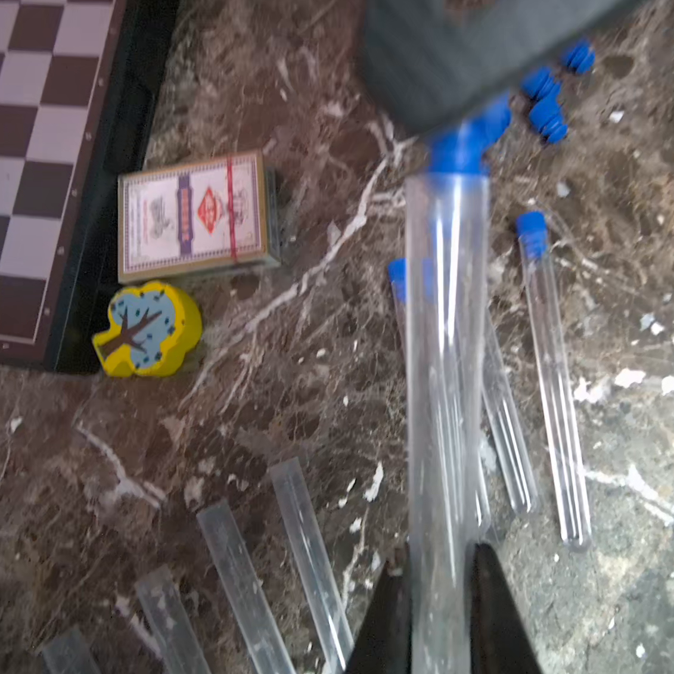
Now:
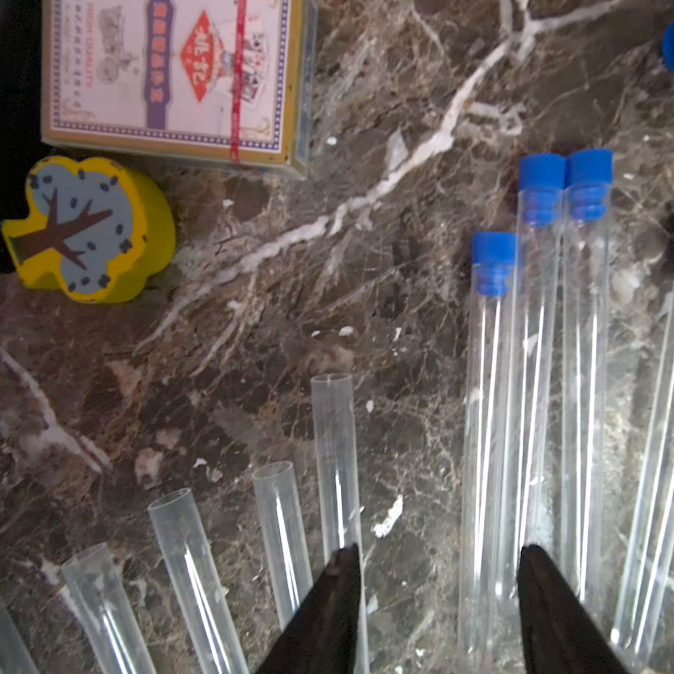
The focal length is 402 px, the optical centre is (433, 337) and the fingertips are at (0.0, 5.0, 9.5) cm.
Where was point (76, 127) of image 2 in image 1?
[138, 267]
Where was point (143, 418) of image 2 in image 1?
[188, 454]
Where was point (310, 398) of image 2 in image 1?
[303, 407]
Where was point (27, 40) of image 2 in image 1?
[108, 229]
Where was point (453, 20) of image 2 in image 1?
[353, 155]
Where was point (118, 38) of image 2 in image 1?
[161, 213]
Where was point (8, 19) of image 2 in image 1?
[99, 219]
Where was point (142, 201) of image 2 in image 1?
[180, 300]
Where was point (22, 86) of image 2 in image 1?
[103, 260]
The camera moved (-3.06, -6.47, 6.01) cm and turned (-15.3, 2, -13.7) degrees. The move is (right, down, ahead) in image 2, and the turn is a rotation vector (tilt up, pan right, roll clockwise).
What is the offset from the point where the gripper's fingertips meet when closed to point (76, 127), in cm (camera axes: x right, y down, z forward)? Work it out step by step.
In image 1: (138, 267)
Lens distortion: small
With the camera's turn undone = (138, 267) rotated by (15.3, -2, 13.7) degrees = (122, 62)
Disparity in y = 62 - 127 = -65 px
Pixels from centre = 62 - 337 = -275 px
Depth = (focal length * move down - pixels from centre * move ahead) / disparity = (402 * (-6.47) - (-275) * 6.01) / (-65) = (-2600.94 - (-1652.75)) / (-65) = -948.19 / (-65) = 14.6 cm
Right of the camera ≈ -13.0 cm
Down from the camera ≈ -7.2 cm
Offset = (right, down, depth) - fingertips = (-13.0, -7.2, 14.6) - (0.0, 5.0, 9.5) = (-13.0, -12.2, 5.1) cm
Between the fingers? no
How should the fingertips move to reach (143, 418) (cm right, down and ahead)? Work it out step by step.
In image 1: (188, 454)
Lens distortion: small
With the camera's turn undone = (188, 454) rotated by (15.3, -2, 13.7) degrees = (166, 284)
Disparity in y = 284 - 418 = -134 px
Pixels from centre = 284 - 337 = -53 px
Depth = (focal length * move down - pixels from centre * move ahead) / disparity = (402 * (-6.47) - (-53) * 6.01) / (-134) = (-2600.94 - (-318.53)) / (-134) = -2282.41 / (-134) = 17.0 cm
Right of the camera ≈ -12.3 cm
Down from the camera ≈ 3.2 cm
Offset = (right, down, depth) - fingertips = (-12.3, 3.2, 17.0) - (0.0, 5.0, 9.5) = (-12.3, -1.8, 7.5) cm
Between the fingers? no
